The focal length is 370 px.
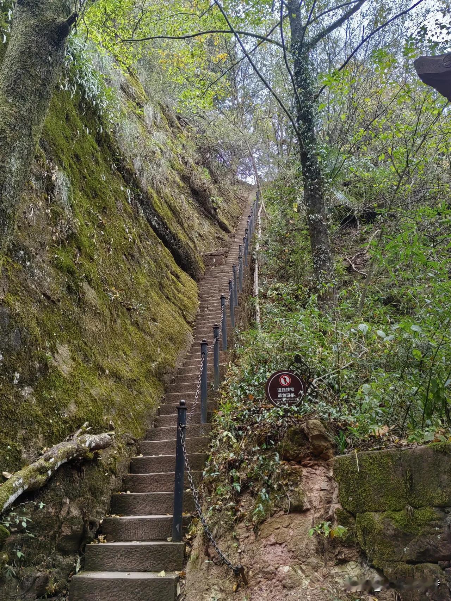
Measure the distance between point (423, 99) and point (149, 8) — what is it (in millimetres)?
6221

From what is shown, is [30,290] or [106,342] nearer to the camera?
[30,290]

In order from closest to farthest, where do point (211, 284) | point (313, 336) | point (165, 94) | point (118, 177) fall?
point (313, 336) → point (118, 177) → point (211, 284) → point (165, 94)

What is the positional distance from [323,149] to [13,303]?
22.1ft

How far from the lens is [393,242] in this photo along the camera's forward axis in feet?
11.8

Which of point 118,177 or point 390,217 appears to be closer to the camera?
point 118,177

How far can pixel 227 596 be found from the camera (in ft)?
9.90

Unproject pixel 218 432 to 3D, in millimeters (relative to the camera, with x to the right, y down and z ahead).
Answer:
(-89, 1712, 4836)

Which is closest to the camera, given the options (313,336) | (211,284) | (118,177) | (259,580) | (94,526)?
(259,580)

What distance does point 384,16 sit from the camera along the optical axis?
27.9ft

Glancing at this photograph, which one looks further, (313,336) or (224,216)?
(224,216)

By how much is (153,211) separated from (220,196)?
10.0 meters

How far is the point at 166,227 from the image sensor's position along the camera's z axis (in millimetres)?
9383

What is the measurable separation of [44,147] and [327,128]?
8.16 metres

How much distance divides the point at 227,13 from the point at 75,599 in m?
9.41

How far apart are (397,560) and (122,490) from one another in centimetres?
300

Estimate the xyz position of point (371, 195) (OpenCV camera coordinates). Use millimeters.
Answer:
(4305, -3082, 10961)

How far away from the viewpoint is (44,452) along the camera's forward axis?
3424 mm

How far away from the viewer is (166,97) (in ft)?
50.6

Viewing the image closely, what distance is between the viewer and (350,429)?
10.7 ft

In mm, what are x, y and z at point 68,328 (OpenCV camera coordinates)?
(-1857, 336, 4410)

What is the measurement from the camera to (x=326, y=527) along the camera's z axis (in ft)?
9.41

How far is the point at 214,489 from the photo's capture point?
13.3 ft
